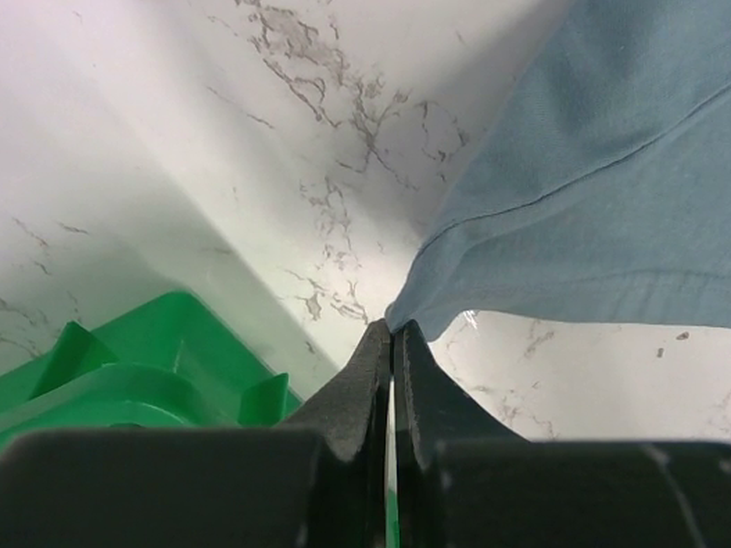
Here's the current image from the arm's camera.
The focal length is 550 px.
Please report the distance between the lens and point (662, 229).
A. 184 millimetres B. 330 millimetres
A

I want to know how far point (351, 194) is from point (662, 229).
A. 109 millimetres B. 176 millimetres
A

For point (455, 47) and point (351, 194), whose distance to the camera is larger?
A. point (351, 194) B. point (455, 47)
A

what's the real distance point (236, 135) to point (297, 104)
A. 10 millimetres B. 21 millimetres
B

camera to point (462, 468) distance pls
A. 15 millimetres B. 7 millimetres C. 32 millimetres
C

please estimate depth for point (230, 262)
A. 63 millimetres B. 36 millimetres C. 110 millimetres D. 191 millimetres
D

depth from camera for point (236, 135)
A. 162 millimetres B. 256 millimetres C. 638 millimetres D. 404 millimetres
A

